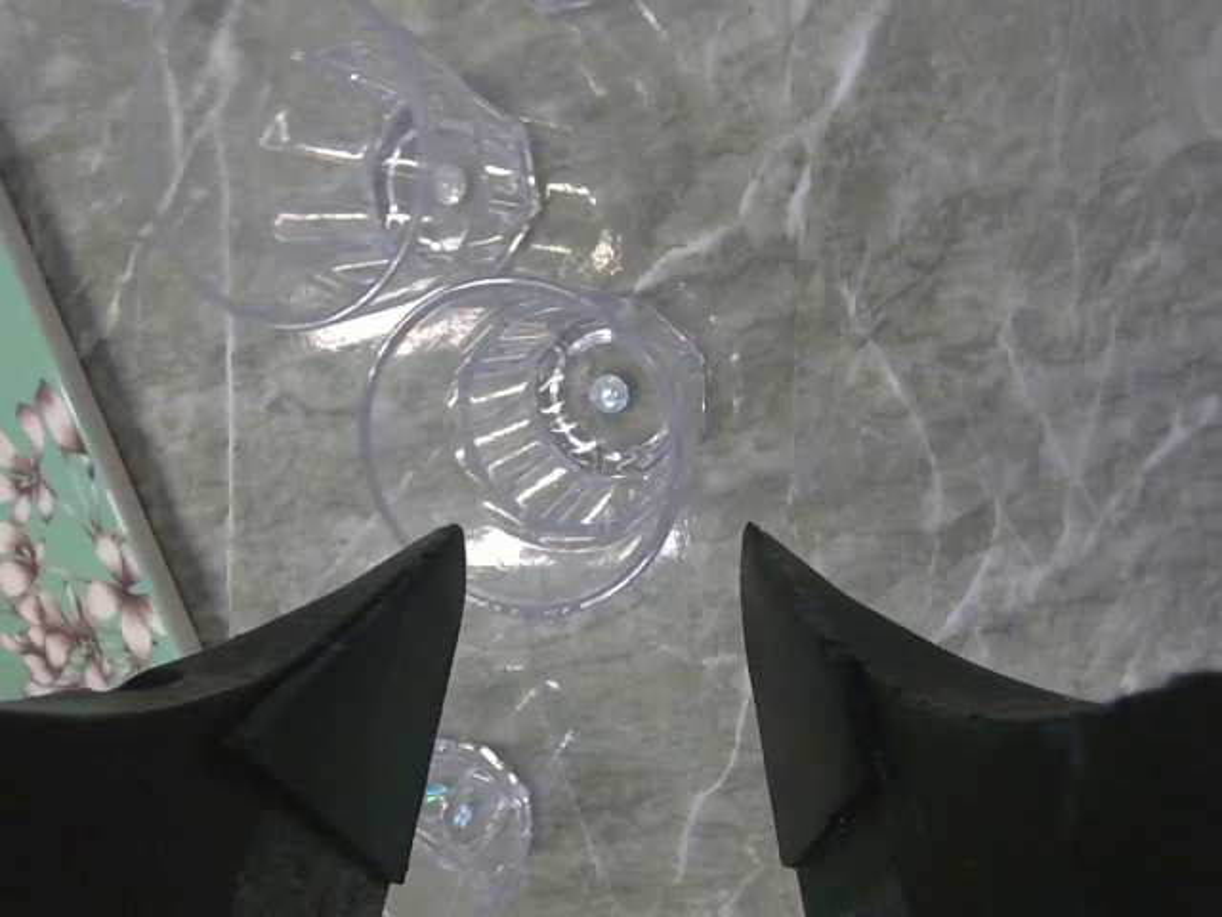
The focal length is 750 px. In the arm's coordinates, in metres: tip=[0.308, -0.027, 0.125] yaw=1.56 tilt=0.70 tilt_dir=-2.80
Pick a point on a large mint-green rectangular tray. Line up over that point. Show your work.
Large mint-green rectangular tray: pixel (90, 606)
Spot straight below the gripper: (709, 435)
Error right in the picture ≈ -0.293 m
Error up in the picture ≈ -0.096 m
Picture right, in the arm's axes = (cos(yaw), sin(yaw)) = (cos(1.56), sin(1.56)) = (0.011, 1.000)
Picture up, in the arm's axes = (-sin(yaw), cos(yaw)) = (-1.000, 0.011)
Move = error right × picture right + error up × picture up = -0.293 × (0.011, 1.000) + (-0.096) × (-1.000, 0.011) = (0.093, -0.294) m
New position = tip + move = (0.308, -0.027) + (0.093, -0.294) = (0.401, -0.321) m
Distance to move = √(0.093² + (-0.294)²) = 0.308 m
Lined up already (within 0.02 m)? 0.308 ≥ 0.02, so no
